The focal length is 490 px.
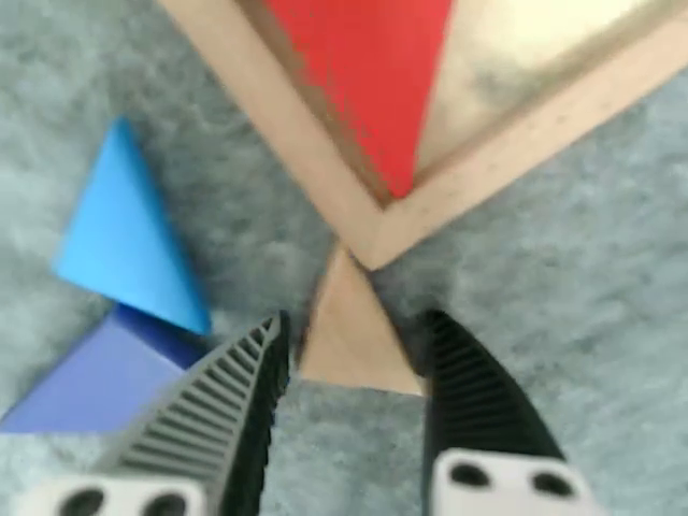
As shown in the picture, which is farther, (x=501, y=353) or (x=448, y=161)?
(x=501, y=353)

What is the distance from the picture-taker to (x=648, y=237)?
0.104 meters

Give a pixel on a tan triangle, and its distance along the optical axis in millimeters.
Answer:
(354, 345), 108 millimeters

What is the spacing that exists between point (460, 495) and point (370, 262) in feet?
0.150

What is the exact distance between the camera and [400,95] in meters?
0.090

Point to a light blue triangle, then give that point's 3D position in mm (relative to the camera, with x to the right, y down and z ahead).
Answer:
(125, 242), at (-41, -2, 96)

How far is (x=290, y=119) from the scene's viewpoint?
3.37 inches

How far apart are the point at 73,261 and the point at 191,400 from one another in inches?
1.42

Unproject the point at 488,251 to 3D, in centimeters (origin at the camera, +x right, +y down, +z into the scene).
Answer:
(3.4, -0.1, 10.8)

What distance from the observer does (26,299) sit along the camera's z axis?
4.70 inches

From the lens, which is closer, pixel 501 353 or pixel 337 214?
pixel 337 214

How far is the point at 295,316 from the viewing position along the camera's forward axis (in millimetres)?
119

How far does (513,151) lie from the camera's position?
91 millimetres

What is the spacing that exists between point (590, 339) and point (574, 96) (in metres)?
0.062

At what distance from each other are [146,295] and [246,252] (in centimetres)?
2.3

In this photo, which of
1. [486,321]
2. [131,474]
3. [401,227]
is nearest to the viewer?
[131,474]

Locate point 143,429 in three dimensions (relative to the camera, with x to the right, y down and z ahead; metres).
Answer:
(-0.033, 0.030, 0.085)

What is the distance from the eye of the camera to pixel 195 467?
7.9 centimetres

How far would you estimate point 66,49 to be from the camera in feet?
0.317
